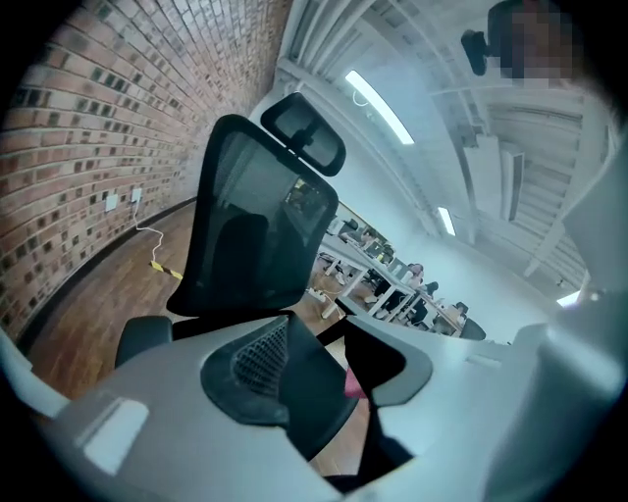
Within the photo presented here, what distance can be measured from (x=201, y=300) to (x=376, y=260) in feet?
7.398

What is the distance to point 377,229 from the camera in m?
3.958

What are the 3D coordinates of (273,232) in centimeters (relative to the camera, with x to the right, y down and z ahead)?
(-13.0, -3.7, 43.7)

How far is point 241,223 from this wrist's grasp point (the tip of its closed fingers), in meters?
0.341

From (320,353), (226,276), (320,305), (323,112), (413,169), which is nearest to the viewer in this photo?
(226,276)

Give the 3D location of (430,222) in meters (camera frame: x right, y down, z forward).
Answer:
(3.208, -0.650, 3.566)

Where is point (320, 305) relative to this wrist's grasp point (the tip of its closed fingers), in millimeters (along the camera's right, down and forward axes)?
(40, 649, 1542)

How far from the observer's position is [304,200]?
19.98 inches

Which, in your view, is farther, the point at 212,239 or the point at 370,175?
the point at 370,175

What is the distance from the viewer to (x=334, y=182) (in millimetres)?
2952

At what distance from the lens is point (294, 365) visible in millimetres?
399

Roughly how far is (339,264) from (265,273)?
7.900 ft

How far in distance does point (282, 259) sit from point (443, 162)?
3043 millimetres

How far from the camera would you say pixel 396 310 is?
2.029 metres

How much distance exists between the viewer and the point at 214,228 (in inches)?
12.19

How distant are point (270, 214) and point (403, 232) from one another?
16.029 feet

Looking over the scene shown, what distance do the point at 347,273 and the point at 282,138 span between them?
243.4cm

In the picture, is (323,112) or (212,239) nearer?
(212,239)

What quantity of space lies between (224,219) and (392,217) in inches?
169.66

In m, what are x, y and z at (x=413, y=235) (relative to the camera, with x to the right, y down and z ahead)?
(2.988, -0.287, 4.091)

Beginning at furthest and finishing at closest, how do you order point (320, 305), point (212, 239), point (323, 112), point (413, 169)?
1. point (413, 169)
2. point (323, 112)
3. point (320, 305)
4. point (212, 239)

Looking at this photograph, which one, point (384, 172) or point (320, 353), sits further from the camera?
point (384, 172)

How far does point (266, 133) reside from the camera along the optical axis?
35.3 centimetres

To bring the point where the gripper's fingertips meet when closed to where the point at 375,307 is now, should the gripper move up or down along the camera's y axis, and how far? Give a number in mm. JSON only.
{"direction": "down", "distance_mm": 701}

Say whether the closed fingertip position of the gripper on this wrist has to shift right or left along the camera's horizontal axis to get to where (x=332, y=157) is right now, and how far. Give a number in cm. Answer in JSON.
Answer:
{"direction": "right", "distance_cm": 5.2}

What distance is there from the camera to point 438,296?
297.4 centimetres

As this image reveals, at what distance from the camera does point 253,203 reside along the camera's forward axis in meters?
0.376
